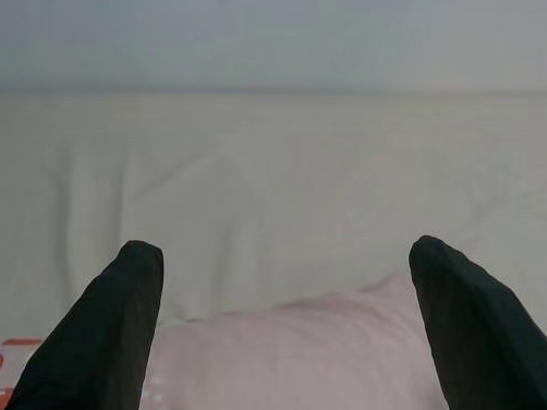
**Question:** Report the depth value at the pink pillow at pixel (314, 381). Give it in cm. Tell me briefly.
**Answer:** The distance from the camera to the pink pillow at pixel (314, 381) is 34.1 cm.

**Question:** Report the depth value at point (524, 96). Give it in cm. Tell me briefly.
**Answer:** The distance from the camera to point (524, 96) is 95.4 cm.

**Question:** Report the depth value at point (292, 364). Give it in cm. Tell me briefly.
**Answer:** The distance from the camera to point (292, 364) is 34.8 cm.

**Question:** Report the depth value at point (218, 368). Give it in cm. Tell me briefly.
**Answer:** The distance from the camera to point (218, 368) is 34.9 cm.

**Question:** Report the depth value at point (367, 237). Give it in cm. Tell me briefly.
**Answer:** The distance from the camera to point (367, 237) is 61.2 cm.

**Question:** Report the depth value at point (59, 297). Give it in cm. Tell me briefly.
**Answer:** The distance from the camera to point (59, 297) is 52.5 cm.

